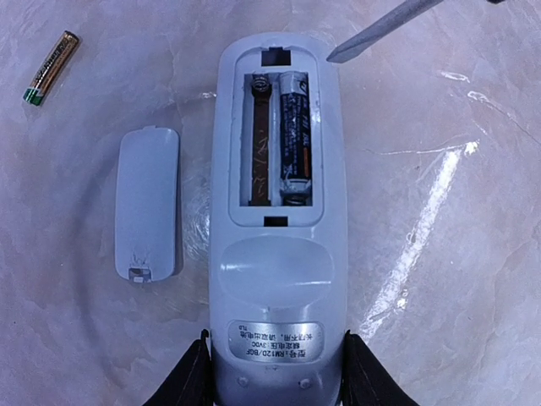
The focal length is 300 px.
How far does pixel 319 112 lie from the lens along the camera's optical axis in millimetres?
90

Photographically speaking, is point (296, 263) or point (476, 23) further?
point (476, 23)

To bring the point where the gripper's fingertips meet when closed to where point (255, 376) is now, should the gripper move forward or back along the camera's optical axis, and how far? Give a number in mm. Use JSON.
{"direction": "back", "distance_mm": 17}

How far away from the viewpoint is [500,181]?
0.352 feet

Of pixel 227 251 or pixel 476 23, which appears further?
pixel 476 23

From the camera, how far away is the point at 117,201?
112 mm

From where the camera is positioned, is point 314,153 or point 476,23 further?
point 476,23

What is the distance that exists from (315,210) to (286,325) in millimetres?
33

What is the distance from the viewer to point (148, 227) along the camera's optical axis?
4.28 inches

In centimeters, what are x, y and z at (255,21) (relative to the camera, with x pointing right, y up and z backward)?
(-0.7, 8.0, -11.5)

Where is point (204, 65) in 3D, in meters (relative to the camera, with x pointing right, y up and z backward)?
(-0.028, 0.059, -0.116)

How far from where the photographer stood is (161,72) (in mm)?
117

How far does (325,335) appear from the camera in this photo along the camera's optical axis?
3.13 inches

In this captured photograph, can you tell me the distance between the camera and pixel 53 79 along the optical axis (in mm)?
120

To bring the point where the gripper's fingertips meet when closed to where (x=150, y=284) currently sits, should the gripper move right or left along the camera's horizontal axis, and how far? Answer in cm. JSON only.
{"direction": "left", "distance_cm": 5.2}

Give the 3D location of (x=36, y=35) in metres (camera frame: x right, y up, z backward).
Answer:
(-0.146, 0.105, -0.124)

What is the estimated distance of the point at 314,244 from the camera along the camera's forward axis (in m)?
0.08

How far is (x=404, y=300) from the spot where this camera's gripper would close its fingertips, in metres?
0.06

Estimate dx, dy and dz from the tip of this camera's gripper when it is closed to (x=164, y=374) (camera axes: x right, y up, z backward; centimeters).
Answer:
(-4.9, -2.6, -1.9)

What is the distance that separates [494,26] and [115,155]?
203 millimetres

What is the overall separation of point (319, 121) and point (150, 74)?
0.264ft

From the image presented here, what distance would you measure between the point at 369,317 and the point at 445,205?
5.5 cm

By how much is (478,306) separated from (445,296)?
21 mm

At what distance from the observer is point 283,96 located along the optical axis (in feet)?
0.30

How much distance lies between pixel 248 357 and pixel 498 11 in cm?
20.6
